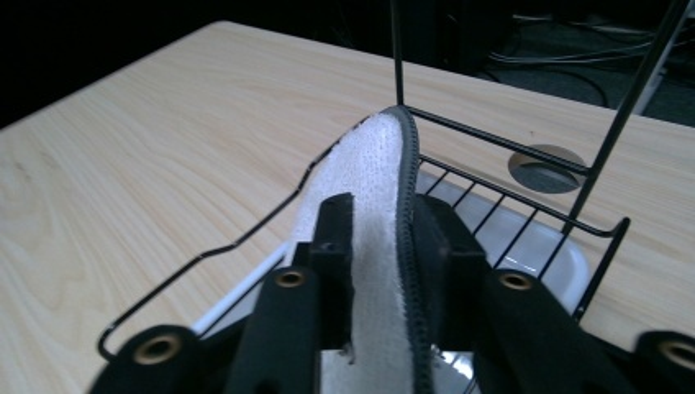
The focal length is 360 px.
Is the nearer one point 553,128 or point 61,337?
point 61,337

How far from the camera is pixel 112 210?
294 millimetres

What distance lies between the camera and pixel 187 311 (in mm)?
216

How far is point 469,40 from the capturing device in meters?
1.235

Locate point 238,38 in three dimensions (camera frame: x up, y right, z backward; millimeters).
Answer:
(220, -151, -495)

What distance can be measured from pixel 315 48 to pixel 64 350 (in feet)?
1.219

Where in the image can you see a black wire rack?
[492,138]

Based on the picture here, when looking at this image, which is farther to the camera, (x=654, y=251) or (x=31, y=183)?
(x=31, y=183)

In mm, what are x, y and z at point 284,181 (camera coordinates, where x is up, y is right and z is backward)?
(12, -49, -280)

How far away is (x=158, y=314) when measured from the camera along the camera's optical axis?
21.9 cm

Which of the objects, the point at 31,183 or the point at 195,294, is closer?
the point at 195,294

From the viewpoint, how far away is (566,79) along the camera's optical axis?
126.1 centimetres

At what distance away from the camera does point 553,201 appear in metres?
0.223

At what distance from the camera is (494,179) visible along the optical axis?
0.243 m

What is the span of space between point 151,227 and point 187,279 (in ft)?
0.222

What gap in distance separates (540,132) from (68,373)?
0.346 meters

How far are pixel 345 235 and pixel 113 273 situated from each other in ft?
0.786

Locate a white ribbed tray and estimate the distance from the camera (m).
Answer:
(531, 247), 0.182 m

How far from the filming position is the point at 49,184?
337 mm
